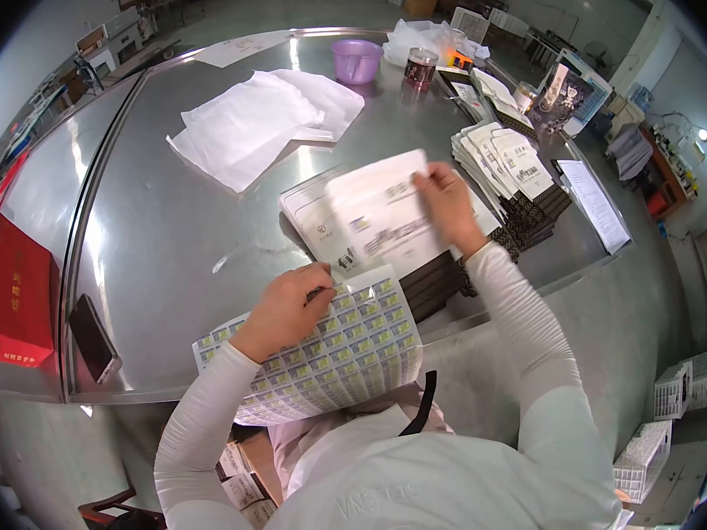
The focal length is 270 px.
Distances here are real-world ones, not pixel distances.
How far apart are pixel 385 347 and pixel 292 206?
0.771ft

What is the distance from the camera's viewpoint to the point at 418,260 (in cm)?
36.9

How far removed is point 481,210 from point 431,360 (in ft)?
2.618

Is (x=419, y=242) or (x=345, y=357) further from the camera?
(x=419, y=242)

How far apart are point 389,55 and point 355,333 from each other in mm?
852

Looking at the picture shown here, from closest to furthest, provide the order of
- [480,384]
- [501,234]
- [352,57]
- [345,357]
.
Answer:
[345,357] < [501,234] < [352,57] < [480,384]

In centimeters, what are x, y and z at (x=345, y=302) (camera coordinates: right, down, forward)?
(-1.0, 4.7, 34.3)

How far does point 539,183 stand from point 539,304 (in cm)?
36.7

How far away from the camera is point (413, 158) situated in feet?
1.097

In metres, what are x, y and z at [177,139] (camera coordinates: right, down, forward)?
(-0.406, -0.294, 0.486)

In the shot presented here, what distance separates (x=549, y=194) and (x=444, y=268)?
0.363m

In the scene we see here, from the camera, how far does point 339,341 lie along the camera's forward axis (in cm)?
33.0

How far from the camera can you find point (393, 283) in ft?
1.112

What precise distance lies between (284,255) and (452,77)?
73.6 cm

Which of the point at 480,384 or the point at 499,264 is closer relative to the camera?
the point at 499,264

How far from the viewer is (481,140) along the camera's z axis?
0.478 m

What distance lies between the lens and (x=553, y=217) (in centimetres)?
44.6

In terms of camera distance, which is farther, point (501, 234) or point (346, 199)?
point (501, 234)

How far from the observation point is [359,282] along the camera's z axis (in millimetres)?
337

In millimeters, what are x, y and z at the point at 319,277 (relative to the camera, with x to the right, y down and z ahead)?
(-39, 14, 320)

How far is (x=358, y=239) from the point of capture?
0.349 meters

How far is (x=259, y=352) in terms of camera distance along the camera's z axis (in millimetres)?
263

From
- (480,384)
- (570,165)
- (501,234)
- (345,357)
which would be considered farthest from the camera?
(480,384)
